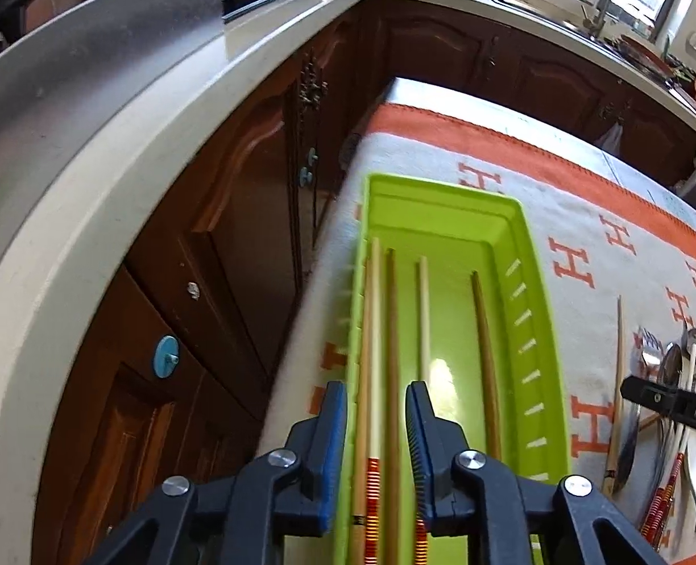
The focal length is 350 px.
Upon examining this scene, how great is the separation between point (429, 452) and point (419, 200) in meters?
0.20

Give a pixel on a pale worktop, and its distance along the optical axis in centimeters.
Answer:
(88,238), 13.1 centimeters

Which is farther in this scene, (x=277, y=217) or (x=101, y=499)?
(x=277, y=217)

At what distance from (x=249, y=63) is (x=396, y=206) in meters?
0.17

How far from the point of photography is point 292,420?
0.596 ft

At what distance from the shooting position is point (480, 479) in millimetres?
65

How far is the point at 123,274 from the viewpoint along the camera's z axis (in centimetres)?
19.1

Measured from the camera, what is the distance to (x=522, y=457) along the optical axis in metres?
0.17

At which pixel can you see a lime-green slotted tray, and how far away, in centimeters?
[536,283], 19.7 centimeters

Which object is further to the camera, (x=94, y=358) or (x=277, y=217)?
(x=277, y=217)

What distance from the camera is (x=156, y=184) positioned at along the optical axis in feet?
0.58

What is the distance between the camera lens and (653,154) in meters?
0.71

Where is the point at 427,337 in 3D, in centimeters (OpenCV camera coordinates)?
(4.9, 3.4, 21.1)

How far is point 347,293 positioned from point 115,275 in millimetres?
152

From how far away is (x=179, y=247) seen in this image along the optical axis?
0.858 feet

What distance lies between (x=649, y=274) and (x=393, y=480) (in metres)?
0.34

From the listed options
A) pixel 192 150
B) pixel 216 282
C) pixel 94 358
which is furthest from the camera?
pixel 216 282

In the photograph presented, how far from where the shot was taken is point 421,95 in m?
0.41

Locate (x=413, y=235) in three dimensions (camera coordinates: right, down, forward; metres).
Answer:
(0.049, -0.036, 0.258)
